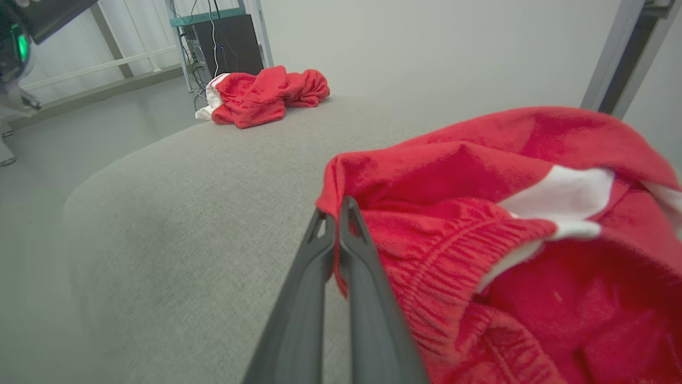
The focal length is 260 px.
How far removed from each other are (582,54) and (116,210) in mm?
793

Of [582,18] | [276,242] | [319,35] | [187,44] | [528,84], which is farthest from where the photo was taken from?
[187,44]

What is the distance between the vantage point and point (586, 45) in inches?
18.40

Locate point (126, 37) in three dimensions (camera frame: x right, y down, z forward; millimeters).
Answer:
(-1737, -1228, 2037)

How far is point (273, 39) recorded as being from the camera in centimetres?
95.8

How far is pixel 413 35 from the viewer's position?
65.6cm

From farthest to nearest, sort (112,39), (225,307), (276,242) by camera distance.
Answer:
(112,39)
(276,242)
(225,307)

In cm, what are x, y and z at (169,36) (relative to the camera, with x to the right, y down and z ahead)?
(-148.2, -132.2, 220.7)

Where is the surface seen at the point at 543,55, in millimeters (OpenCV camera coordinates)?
(414, -272, 516)

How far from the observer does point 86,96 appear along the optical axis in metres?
1.986

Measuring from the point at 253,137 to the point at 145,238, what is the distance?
0.191m

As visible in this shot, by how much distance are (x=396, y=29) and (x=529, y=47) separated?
0.312 metres

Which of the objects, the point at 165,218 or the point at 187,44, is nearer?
the point at 165,218

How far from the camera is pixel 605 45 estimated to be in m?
0.452

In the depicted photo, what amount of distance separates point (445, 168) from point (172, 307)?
0.682ft

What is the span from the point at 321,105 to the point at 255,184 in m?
0.252

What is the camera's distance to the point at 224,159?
0.339 m

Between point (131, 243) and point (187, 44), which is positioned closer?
point (131, 243)

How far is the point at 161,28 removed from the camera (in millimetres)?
2160

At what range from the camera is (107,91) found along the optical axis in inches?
81.52

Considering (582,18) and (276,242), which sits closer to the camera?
(276,242)

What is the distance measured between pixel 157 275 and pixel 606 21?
761 mm

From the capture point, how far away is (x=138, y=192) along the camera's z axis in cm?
30.8
